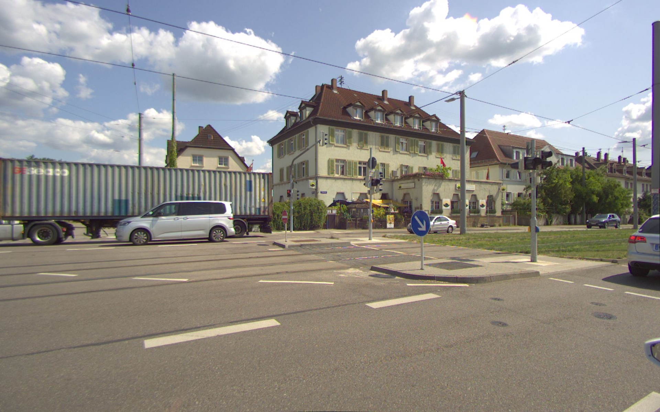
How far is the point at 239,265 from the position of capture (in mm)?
8884

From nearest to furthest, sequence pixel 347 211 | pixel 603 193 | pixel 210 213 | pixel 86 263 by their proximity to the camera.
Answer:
1. pixel 86 263
2. pixel 210 213
3. pixel 347 211
4. pixel 603 193

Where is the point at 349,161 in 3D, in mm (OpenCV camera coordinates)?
(1761, -4612, 34734)

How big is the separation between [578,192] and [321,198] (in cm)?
3993

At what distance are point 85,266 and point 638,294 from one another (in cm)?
1227

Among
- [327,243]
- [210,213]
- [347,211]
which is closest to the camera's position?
[327,243]

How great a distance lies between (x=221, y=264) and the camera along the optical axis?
9.10m

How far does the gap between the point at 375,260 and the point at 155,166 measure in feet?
43.5

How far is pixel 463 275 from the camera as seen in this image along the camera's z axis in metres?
6.95

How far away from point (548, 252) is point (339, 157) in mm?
24585

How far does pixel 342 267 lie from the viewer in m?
8.55

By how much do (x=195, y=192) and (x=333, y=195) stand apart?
695 inches

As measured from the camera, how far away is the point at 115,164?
16441 mm

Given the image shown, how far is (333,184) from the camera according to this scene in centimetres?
3383

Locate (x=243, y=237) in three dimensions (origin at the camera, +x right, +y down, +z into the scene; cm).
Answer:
(-468, 144, 1772)

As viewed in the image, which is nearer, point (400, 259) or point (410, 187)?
point (400, 259)

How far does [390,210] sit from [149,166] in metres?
21.3

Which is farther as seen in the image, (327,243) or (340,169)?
(340,169)

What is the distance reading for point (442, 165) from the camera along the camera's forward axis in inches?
1421

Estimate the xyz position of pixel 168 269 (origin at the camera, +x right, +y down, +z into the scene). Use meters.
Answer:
(-4.05, 1.43, 8.35)

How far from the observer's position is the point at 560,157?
5610cm

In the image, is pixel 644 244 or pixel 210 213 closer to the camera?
pixel 644 244

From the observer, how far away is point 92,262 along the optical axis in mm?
9402
